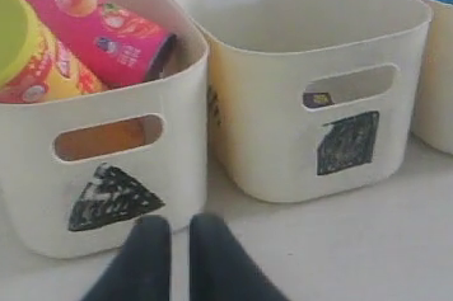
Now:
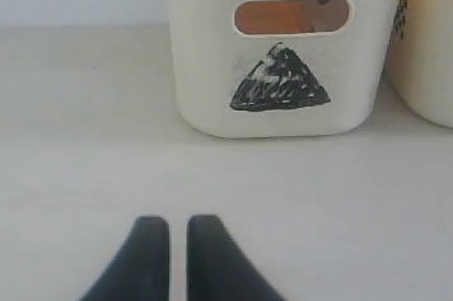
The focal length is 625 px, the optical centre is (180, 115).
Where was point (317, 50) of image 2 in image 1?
[141, 162]
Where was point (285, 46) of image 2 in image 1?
[110, 165]
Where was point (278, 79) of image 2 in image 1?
[109, 195]
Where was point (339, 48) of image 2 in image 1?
[161, 157]
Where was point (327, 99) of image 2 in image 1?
[161, 203]
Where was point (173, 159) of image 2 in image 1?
[18, 295]
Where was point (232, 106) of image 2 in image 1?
[70, 228]
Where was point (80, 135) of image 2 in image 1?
out of view
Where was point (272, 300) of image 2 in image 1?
on the gripper
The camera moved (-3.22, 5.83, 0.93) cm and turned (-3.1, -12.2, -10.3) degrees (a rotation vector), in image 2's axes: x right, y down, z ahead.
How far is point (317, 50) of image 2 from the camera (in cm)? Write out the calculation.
In image 1: (141, 162)
Lens distortion: small
Corrected for the turn = (141, 162) rotated by (3.1, 12.2, 10.3) degrees = (269, 133)
Shift in y = 133 − 50 = 83 px
Pixels from centre = 133 − 115 = 18 px
Depth = (focal length × move down − pixels from centre × move ahead) / shift = (625 × 5.83 − 18 × 0.93) / 83 = (3643.75 − 16.74) / 83 = 3627.01 / 83 = 43.7 cm
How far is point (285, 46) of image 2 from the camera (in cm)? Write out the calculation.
In image 1: (110, 165)
Lens distortion: small
Corrected for the turn = (110, 165) rotated by (3.1, 12.2, 10.3) degrees = (238, 130)
Shift in y = 130 − 46 = 84 px
Pixels from centre = 130 − 115 = 15 px
Depth = (focal length × move down − pixels from centre × move ahead) / shift = (625 × 5.83 − 15 × 0.93) / 84 = (3643.75 − 13.95) / 84 = 3629.8 / 84 = 43.2 cm
